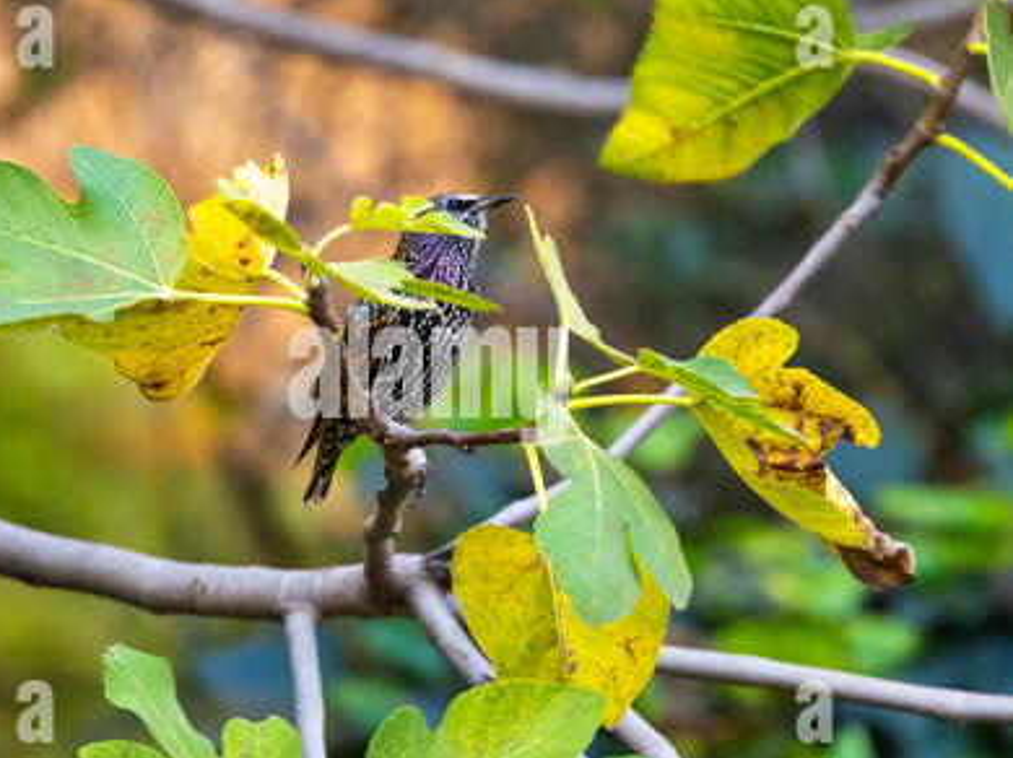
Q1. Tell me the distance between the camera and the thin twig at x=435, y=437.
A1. 1061 millimetres

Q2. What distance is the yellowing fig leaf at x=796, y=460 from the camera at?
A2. 1043 millimetres

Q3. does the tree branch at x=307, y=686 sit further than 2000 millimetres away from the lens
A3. No

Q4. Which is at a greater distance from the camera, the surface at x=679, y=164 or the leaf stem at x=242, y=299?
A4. The surface at x=679, y=164

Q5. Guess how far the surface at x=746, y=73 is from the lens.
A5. 1194 millimetres

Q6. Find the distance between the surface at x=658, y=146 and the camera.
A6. 1209 millimetres

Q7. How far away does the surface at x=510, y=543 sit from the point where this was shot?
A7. 1076 millimetres

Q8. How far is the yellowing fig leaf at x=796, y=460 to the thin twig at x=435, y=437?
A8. 195 millimetres

